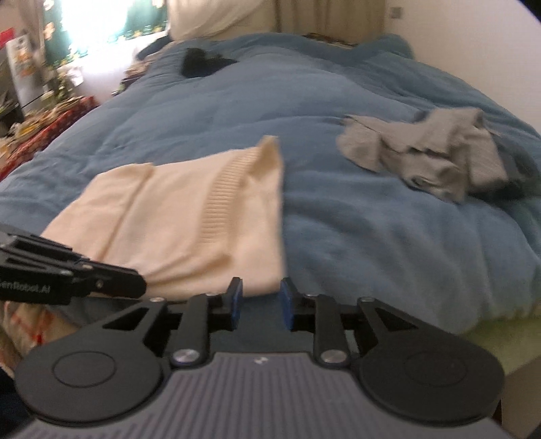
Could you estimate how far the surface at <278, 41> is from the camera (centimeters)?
120
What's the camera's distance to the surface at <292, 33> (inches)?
49
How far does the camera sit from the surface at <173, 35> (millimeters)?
1413
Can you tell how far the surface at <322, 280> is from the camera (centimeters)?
18
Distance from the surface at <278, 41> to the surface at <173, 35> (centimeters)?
86
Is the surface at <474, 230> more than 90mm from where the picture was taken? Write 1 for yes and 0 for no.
1
